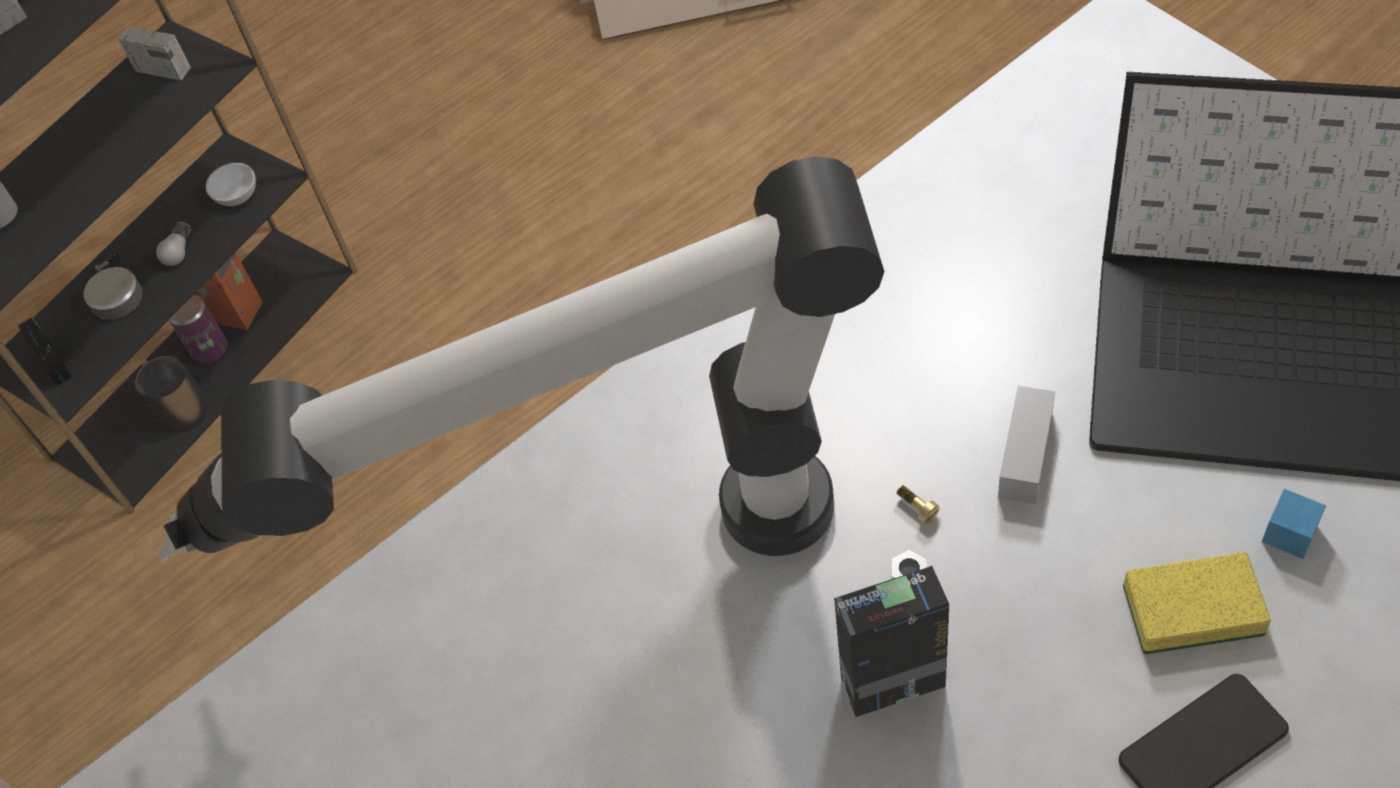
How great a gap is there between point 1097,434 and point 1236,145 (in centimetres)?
31.9

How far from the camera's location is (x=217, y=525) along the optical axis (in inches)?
52.93

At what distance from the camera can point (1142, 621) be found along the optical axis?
147.3 cm

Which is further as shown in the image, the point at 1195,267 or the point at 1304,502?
the point at 1195,267

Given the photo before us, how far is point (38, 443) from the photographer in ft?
8.964

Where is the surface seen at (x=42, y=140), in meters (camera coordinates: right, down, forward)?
(-0.996, -0.384, 2.462)

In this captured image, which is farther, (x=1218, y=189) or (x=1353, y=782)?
(x=1218, y=189)

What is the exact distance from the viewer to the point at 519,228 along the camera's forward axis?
295.8cm

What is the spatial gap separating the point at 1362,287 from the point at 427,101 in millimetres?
1978

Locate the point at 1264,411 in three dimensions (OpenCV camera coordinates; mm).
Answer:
(556, 17, 1601)

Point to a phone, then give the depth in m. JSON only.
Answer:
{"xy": [1206, 739], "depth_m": 1.427}

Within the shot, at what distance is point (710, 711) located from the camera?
150.1 centimetres

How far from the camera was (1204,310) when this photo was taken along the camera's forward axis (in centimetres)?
167.3

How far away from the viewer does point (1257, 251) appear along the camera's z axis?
1.679 m

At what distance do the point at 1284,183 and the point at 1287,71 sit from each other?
1.478m

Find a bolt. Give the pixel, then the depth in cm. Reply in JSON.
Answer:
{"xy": [919, 504], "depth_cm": 157.8}

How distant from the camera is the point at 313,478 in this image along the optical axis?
125.1 centimetres

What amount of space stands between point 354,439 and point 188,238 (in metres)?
1.550
